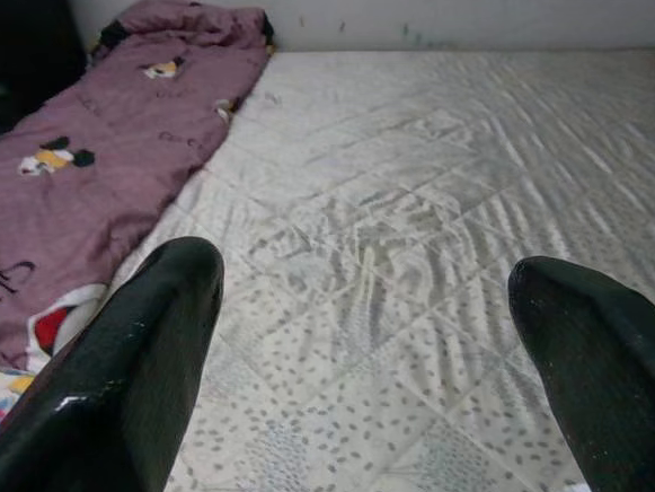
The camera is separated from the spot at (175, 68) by 1.156 meters.
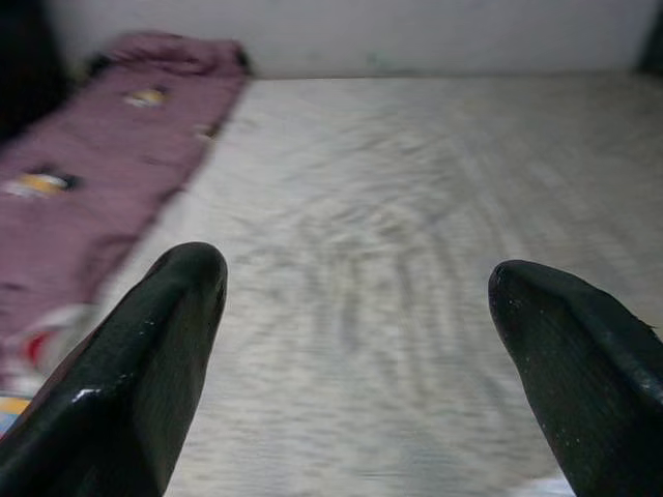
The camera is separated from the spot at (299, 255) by 0.637 meters.
